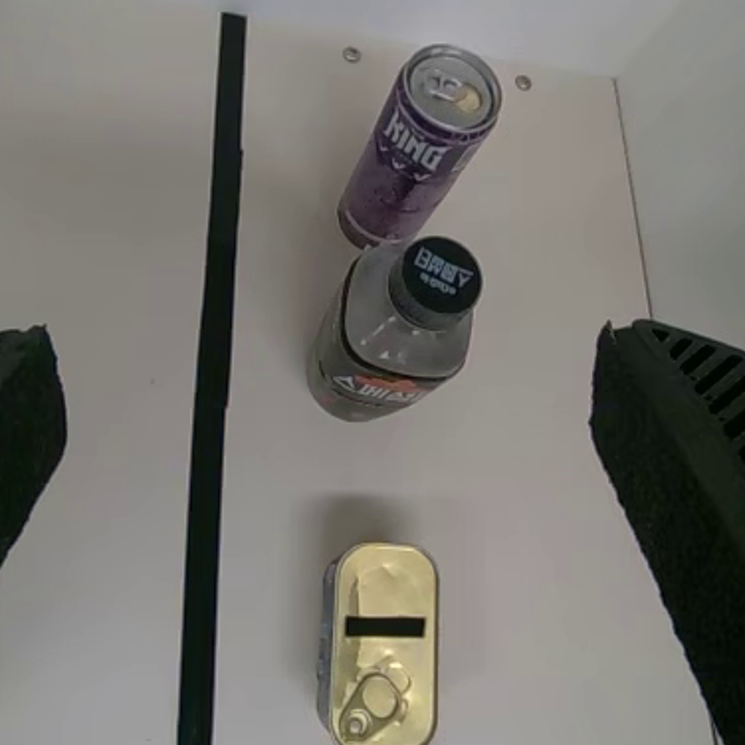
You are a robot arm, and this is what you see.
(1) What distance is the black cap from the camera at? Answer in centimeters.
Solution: 34.6 cm
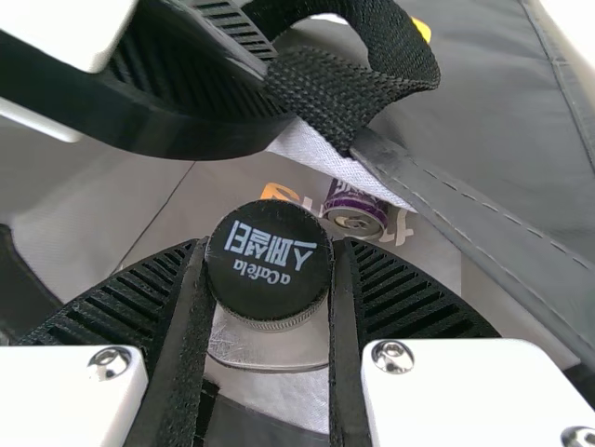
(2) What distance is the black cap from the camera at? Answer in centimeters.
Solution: 10.6 cm
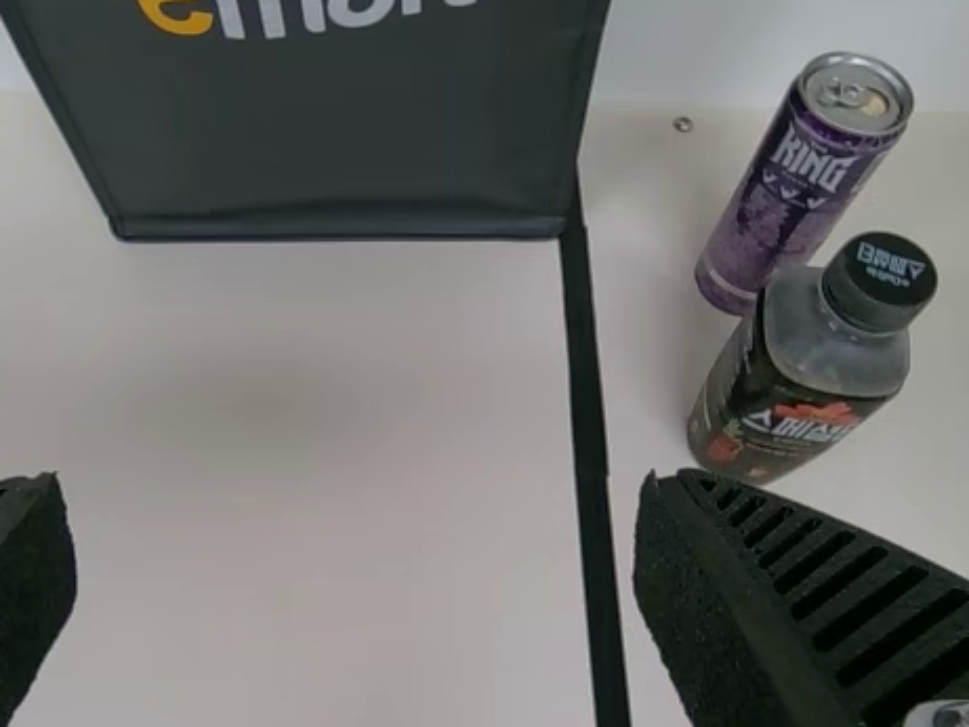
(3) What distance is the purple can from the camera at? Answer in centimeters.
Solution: 38.8 cm
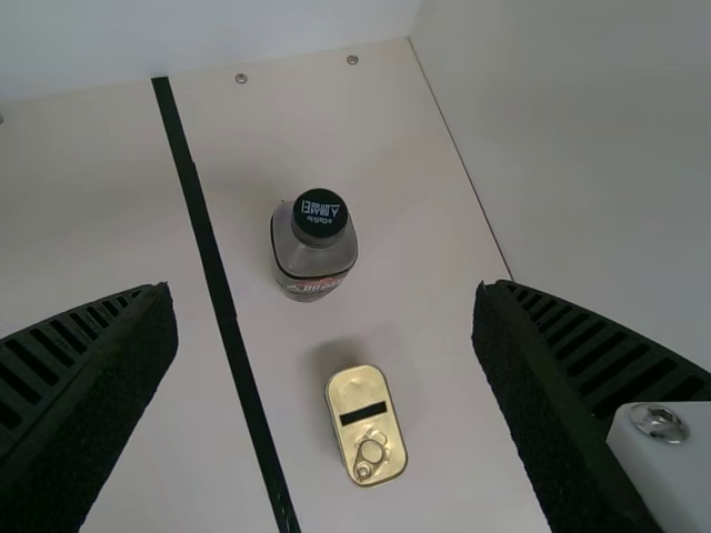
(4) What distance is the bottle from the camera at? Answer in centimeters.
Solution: 30.6 cm
